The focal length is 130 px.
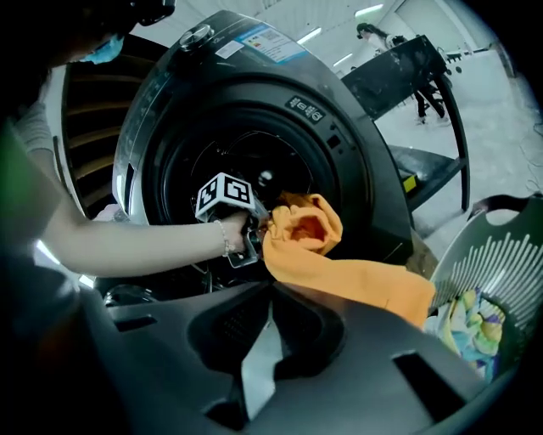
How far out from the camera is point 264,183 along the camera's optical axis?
0.665m

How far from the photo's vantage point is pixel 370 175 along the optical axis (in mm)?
184

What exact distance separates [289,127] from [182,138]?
186mm

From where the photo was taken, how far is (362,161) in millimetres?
178

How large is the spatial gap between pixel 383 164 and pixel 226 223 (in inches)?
11.73

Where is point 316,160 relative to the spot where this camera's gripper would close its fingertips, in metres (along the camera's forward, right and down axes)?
(0.083, 0.075, -0.147)

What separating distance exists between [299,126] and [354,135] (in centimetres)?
8.8

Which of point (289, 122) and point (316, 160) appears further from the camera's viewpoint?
point (316, 160)

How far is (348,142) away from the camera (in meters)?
0.169

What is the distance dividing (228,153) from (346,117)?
1.909ft

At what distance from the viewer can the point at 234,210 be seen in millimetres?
225

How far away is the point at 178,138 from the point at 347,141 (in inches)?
11.36

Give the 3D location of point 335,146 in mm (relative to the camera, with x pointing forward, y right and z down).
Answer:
(176, 98, -114)

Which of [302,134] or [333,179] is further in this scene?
[333,179]

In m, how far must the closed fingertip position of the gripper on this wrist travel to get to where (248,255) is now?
0.126

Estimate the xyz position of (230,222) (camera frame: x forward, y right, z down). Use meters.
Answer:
(0.213, -0.074, 0.006)

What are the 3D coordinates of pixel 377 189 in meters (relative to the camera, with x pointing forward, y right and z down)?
(0.197, 0.195, -0.055)

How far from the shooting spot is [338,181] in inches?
7.93

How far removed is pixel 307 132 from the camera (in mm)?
170

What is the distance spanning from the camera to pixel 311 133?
171mm

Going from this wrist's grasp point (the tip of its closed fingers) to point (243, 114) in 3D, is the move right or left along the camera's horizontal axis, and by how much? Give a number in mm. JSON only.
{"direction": "left", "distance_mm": 38}

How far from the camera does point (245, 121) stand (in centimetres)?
16.8

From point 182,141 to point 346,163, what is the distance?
0.940 feet

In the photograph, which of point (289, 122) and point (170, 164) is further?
point (170, 164)
